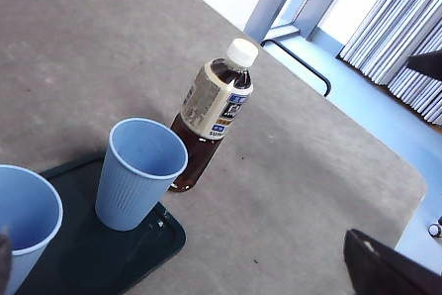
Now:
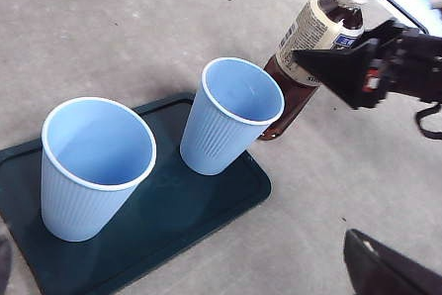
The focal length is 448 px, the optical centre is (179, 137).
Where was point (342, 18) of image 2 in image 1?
[232, 79]
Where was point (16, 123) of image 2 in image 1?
out of view
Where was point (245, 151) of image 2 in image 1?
[158, 205]
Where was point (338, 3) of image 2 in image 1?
[228, 67]
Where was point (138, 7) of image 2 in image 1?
[51, 73]
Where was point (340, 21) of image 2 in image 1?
[231, 82]
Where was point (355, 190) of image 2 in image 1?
[265, 233]
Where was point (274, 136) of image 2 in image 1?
[187, 187]
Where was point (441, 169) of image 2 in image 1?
[341, 207]
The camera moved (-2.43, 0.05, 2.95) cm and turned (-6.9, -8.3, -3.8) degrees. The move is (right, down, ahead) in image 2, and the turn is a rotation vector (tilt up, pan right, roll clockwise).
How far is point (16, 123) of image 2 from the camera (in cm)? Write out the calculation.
Same point in image 1: out of view, so can't triangulate
Depth by eye: about 44.7 cm
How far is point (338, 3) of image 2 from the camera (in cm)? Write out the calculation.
Same point in image 1: (228, 67)
Lens distortion: small
Corrected for the turn = (228, 67) rotated by (6.9, 8.3, 3.8) degrees = (304, 13)
Parallax in x = 304 - 338 = -34 px
Pixels from centre = 304 - 179 = 125 px
Depth = (focal length * move right - pixels from centre * move ahead) / parallax = (448 * (-2.43) - 125 * 2.95) / (-34) = (-1088.64 - 368.75) / (-34) = -1457.39 / (-34) = 42.9 cm
